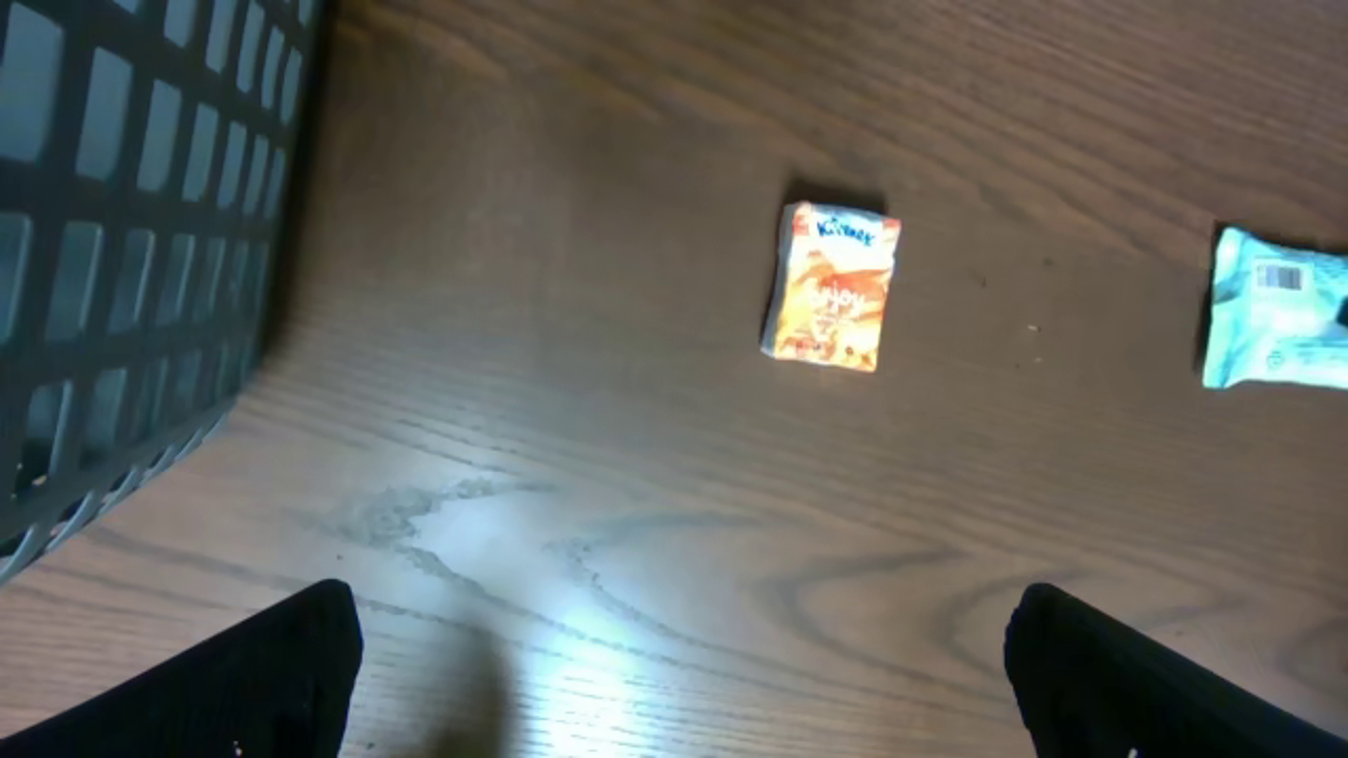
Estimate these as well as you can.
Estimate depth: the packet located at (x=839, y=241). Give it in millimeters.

About 309 millimeters.

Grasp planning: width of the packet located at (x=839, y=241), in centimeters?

5.2 centimeters or so.

